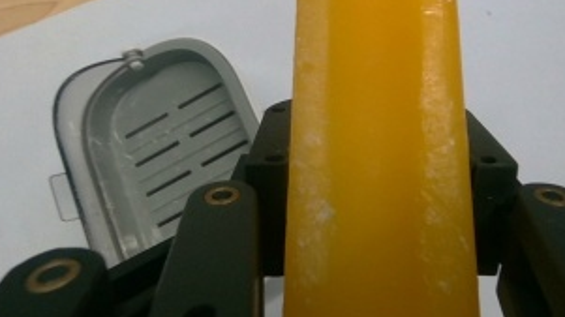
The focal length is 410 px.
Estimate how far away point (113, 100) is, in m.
0.205
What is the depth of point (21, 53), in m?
0.239
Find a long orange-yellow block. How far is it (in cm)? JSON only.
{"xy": [380, 312], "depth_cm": 6.8}
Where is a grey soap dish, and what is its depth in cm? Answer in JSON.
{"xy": [156, 122], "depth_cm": 20.4}
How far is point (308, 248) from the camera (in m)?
0.072
